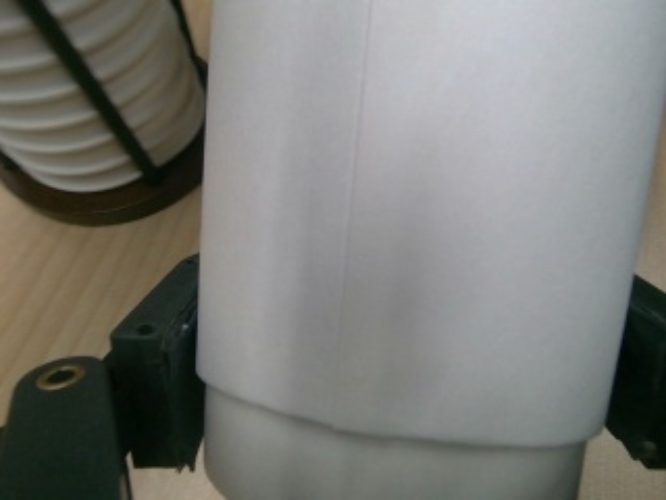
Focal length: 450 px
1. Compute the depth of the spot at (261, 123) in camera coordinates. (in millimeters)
Its depth is about 61mm.
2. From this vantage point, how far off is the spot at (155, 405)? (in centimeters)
The depth is 7.0cm.
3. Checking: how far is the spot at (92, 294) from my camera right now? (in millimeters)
That's 185mm.
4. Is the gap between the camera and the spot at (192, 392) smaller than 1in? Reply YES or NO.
NO
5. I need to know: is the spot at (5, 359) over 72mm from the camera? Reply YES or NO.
YES
